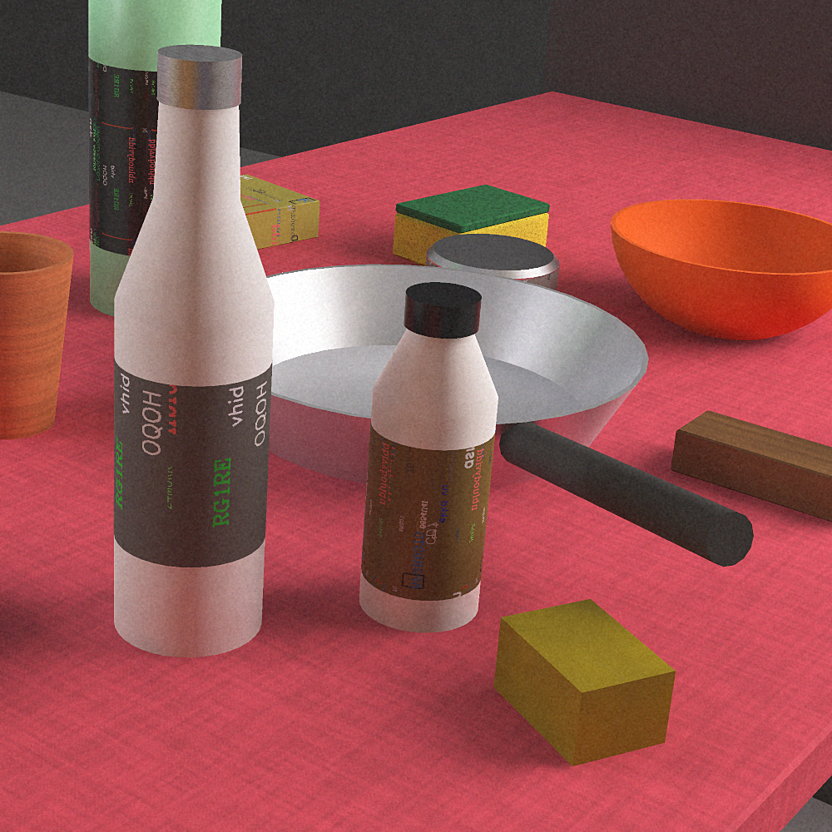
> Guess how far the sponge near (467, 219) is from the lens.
112.8 centimetres
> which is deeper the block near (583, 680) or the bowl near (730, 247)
the bowl
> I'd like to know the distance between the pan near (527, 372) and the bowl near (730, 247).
24.2 centimetres
